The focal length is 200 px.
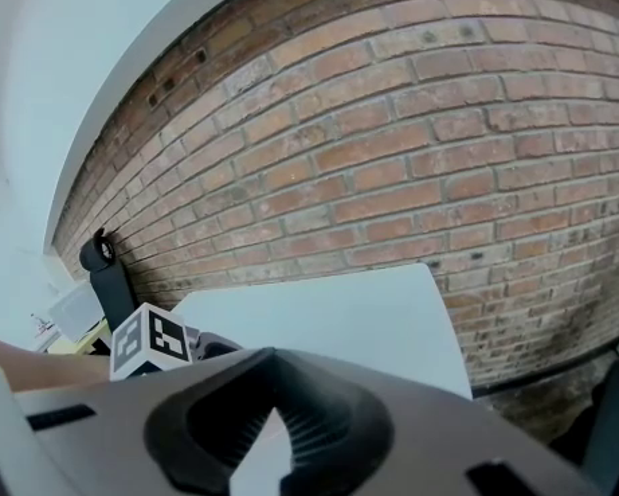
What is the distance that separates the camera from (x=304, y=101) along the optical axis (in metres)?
0.348

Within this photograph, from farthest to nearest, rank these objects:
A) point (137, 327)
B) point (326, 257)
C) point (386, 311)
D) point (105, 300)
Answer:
1. point (105, 300)
2. point (326, 257)
3. point (386, 311)
4. point (137, 327)

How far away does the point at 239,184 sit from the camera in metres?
0.458

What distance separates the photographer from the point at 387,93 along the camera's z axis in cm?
31.2

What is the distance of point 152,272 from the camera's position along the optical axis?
713 millimetres

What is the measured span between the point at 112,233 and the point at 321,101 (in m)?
0.995

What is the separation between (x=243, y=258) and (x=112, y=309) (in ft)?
2.583

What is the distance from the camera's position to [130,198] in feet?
1.824

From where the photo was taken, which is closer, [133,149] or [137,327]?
[137,327]

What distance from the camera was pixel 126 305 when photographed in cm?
61.3

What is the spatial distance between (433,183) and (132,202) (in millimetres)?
896

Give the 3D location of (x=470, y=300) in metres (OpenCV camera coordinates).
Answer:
(0.425, 0.133, 0.458)

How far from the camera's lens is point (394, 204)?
40.6cm

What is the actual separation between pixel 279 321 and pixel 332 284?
6.06 inches

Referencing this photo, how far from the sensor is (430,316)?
310mm

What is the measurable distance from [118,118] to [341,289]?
838mm

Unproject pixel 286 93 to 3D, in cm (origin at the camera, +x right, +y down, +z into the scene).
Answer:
(-3.9, -30.5, 34.5)

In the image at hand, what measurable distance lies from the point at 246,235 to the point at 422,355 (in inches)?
18.24

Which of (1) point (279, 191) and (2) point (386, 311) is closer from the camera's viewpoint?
(2) point (386, 311)

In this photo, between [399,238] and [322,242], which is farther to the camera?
[322,242]

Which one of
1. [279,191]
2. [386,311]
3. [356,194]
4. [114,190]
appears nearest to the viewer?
[386,311]

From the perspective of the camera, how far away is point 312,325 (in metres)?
0.391

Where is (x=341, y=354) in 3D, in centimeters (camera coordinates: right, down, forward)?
(5.6, 17.4, 31.1)
